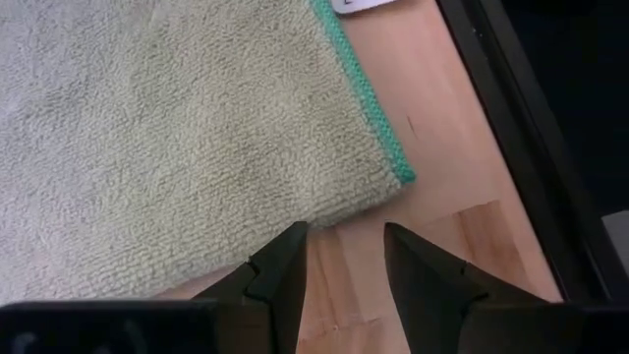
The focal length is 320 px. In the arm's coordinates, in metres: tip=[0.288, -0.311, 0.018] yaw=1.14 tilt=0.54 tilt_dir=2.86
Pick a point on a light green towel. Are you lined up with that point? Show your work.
Light green towel: pixel (198, 133)
Spot straight below the gripper: (346, 236)
Gap right in the picture ≈ -0.064 m
Gap up in the picture ≈ 0.044 m
Picture right, in the arm's axes = (cos(yaw), sin(yaw)) = (cos(1.14), sin(1.14)) = (0.418, 0.909)
Picture up, in the arm's axes = (-sin(yaw), cos(yaw)) = (-0.909, 0.418)
Move = gap right · picture right + gap up · picture up = -0.064 · (0.418, 0.909) + 0.044 · (-0.909, 0.418) = (-0.067, -0.040) m
Goal = tip + move = (0.288, -0.311) + (-0.067, -0.040) = (0.221, -0.351) m
Distance to move = √((-0.067)² + (-0.040)²) = 0.078 m
Lined up (within 0.02 m)? 0.078 ≥ 0.02, so no
